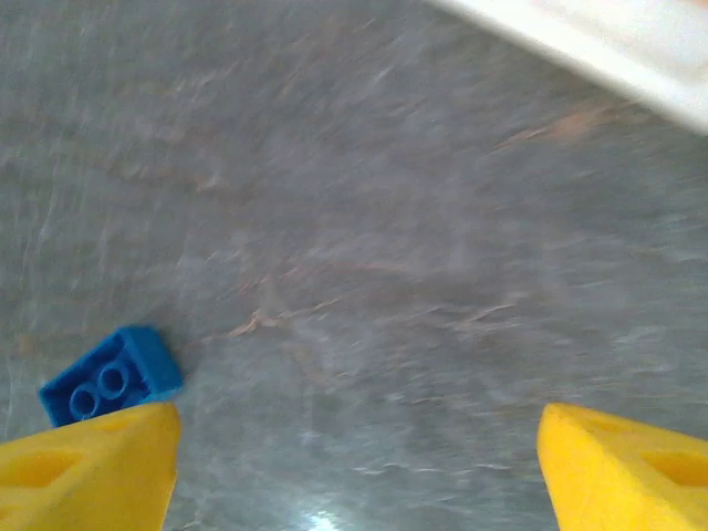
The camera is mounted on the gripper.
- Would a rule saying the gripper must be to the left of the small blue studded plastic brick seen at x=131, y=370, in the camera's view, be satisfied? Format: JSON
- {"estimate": "no"}
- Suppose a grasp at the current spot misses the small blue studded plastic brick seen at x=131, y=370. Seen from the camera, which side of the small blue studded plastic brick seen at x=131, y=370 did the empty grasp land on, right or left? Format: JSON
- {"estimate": "right"}
